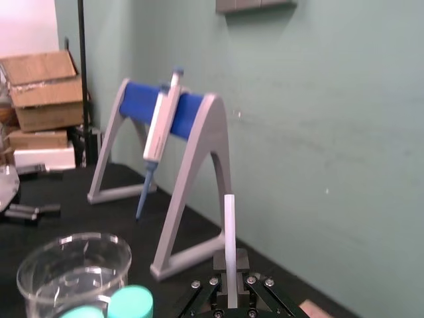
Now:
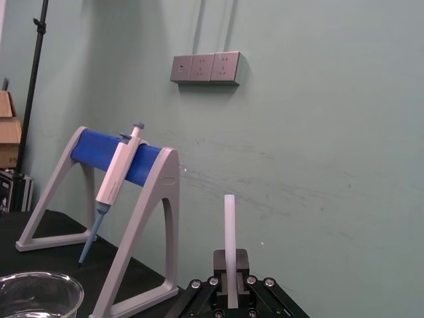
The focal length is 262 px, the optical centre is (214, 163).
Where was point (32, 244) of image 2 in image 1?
[101, 197]
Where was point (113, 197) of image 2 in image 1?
[160, 153]
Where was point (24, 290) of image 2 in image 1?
[81, 250]
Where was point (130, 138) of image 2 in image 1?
[169, 87]
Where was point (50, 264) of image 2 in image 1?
[117, 215]
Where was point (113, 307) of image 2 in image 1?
[171, 258]
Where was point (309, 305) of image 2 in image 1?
[381, 257]
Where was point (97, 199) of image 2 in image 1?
[144, 155]
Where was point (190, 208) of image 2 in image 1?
[246, 155]
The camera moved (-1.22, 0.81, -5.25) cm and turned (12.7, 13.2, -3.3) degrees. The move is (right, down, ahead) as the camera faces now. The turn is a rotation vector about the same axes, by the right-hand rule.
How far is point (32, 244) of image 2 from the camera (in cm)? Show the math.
Match in image 1: (101, 197)
Lens distortion: small
Corrected for the turn = (101, 197) rotated by (-12.7, -13.2, 3.3) degrees = (6, 259)
Parallax in x = 6 - 32 = -26 px
Pixels from centre = 6 - 214 = -208 px
Depth = (focal length * move right - pixels from centre * move ahead) / parallax = (262 * (-1.22) - (-208) * (-5.25)) / (-26) = (-319.64 - 1092) / (-26) = -1411.64 / (-26) = 54.3 cm
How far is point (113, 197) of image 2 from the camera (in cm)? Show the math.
Match in image 1: (160, 153)
Lens distortion: small
Corrected for the turn = (160, 153) rotated by (-12.7, -13.2, 3.3) degrees = (90, 208)
Parallax in x = 90 - 113 = -23 px
Pixels from centre = 90 - 214 = -124 px
Depth = (focal length * move right - pixels from centre * move ahead) / parallax = (262 * (-1.22) - (-124) * (-5.25)) / (-23) = (-319.64 - 651) / (-23) = -970.64 / (-23) = 42.2 cm
